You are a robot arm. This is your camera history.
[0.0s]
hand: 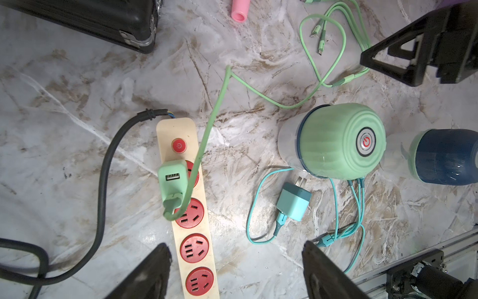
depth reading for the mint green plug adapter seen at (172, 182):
16.0 centimeters
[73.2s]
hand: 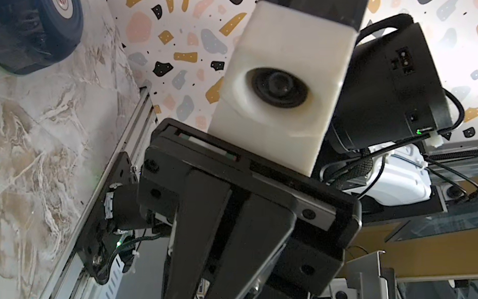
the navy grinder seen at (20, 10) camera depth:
20.7 centimeters
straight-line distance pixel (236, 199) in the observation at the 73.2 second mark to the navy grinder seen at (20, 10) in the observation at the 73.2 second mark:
19.1 centimeters
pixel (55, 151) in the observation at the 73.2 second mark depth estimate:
37.7 centimeters
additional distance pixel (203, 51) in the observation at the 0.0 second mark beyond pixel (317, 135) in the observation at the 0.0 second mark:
4.3 centimeters
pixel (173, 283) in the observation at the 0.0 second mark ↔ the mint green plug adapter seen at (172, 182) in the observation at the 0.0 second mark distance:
17.3 centimeters
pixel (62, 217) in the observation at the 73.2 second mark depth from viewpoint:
37.7 centimeters
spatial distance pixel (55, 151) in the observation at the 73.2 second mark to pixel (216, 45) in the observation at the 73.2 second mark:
41.3 centimeters
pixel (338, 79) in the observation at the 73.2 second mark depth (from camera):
10.5 centimeters
